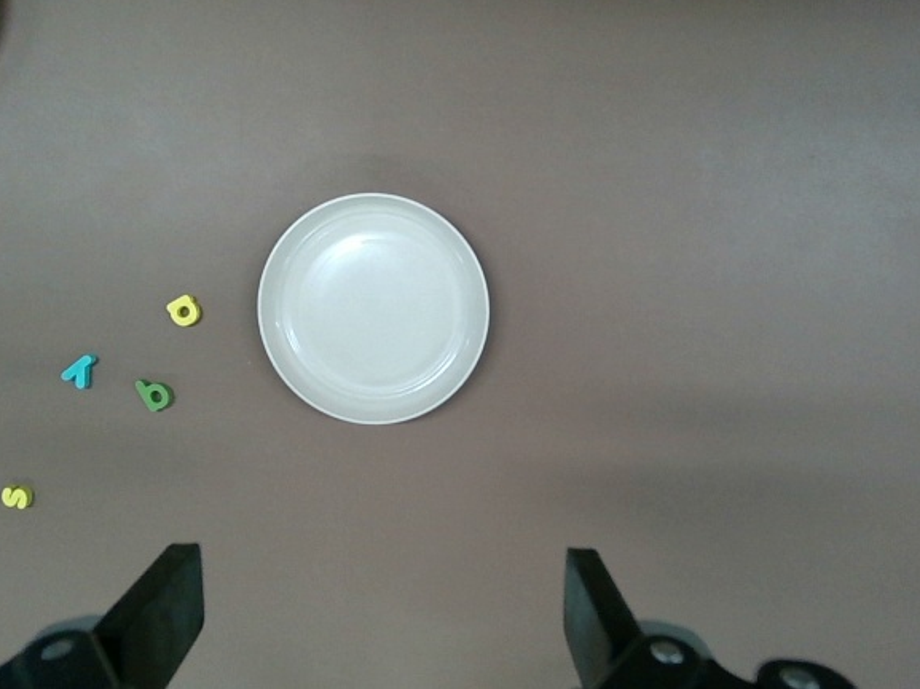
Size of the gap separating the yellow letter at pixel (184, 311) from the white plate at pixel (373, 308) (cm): 6.2
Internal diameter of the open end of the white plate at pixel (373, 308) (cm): 18.6
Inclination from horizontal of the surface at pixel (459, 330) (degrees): 26
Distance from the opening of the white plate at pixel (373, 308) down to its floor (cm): 1.8
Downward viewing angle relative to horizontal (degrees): 82
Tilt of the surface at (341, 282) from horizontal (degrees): 2
